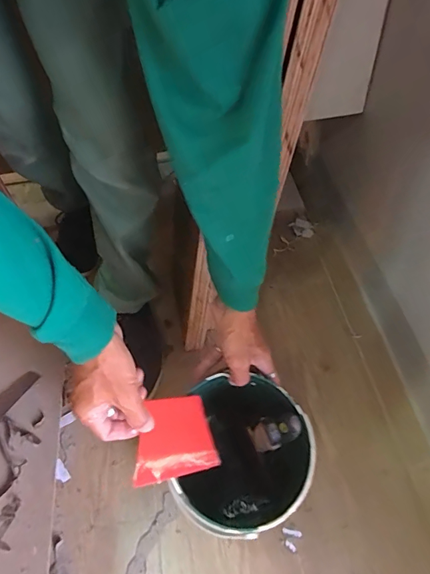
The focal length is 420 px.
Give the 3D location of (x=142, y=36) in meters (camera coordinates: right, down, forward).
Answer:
(-0.050, -0.172, 0.284)

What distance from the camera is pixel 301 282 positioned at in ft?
3.007

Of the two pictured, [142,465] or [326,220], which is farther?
[326,220]

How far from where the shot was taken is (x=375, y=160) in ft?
2.474

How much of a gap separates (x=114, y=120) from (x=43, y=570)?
2.111 feet

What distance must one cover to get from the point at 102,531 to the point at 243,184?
592 millimetres

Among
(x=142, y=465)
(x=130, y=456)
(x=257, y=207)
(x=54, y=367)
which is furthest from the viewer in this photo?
(x=54, y=367)

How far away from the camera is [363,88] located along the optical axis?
730mm

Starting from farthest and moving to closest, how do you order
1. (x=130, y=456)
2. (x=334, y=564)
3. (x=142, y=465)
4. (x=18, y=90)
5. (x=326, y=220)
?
(x=326, y=220)
(x=130, y=456)
(x=334, y=564)
(x=18, y=90)
(x=142, y=465)

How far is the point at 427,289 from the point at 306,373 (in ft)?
0.870

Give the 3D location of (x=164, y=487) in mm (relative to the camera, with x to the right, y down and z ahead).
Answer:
(-83, 325, 676)

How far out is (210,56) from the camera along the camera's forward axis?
0.253 m

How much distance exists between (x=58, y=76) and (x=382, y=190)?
0.563 metres

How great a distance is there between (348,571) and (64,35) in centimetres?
76.3

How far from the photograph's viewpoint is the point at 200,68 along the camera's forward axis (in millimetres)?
258

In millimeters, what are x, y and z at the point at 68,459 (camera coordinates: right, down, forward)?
(-251, 295, 711)

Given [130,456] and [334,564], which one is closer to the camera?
[334,564]

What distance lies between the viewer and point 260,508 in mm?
631

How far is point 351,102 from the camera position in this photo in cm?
75.9

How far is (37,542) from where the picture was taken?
25.12 inches

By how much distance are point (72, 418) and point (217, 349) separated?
0.369 metres

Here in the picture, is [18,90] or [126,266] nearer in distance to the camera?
[18,90]

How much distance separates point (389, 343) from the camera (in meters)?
0.825
